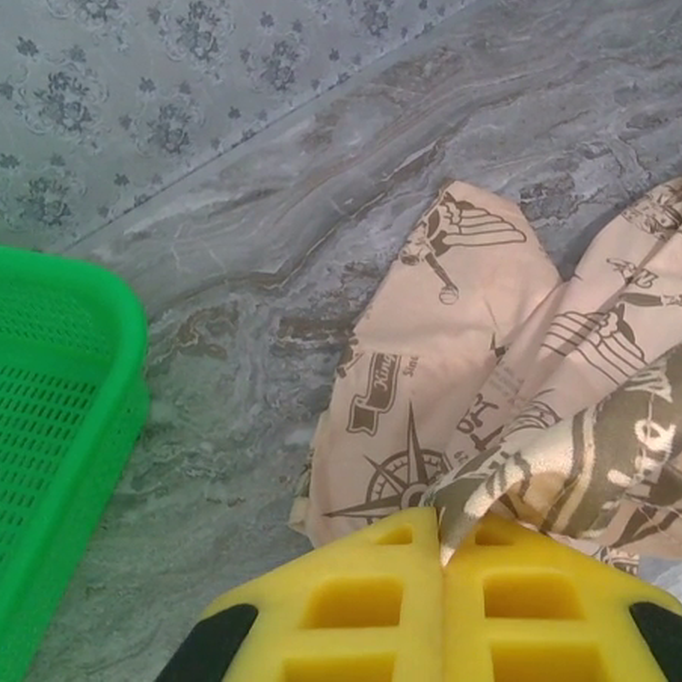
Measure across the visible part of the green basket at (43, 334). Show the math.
Actual size ≈ 22.0 cm
Edge pixels: (44, 255), (44, 631)
Size in pixels = 631 − 255 = 376 px
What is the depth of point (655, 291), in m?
0.400
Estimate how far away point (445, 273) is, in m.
0.465
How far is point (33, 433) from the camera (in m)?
0.404
